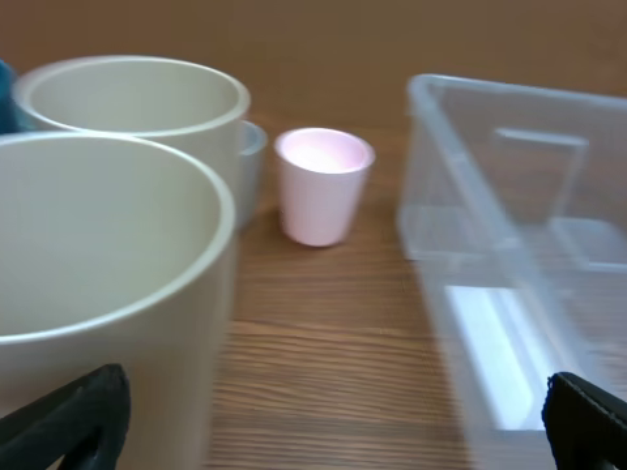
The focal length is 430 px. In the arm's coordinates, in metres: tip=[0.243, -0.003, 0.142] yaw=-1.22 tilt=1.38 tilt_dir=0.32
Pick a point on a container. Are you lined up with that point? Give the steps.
Container: pixel (551, 222)
Spot straight below the gripper: below the image
Error right in the image ~ 0.252 m
Error up in the image ~ 0.316 m
Image right, in the arm's axes = (cos(yaw), sin(yaw)) = (cos(-1.22), sin(-1.22)) = (0.344, -0.939)
Image up, in the arm's axes = (-sin(yaw), cos(yaw)) = (0.939, 0.344)
Move = error right * image right + error up * image up = 0.252 * (0.344, -0.939) + 0.316 * (0.939, 0.344) = (0.383, -0.128) m
Goal = tip + move = (0.243, -0.003) + (0.383, -0.128) = (0.626, -0.131) m
Distance to move = sqrt(0.383**2 + (-0.128)**2) = 0.404 m
Lined up (within 0.02 m)? 0.404 >= 0.02, so no
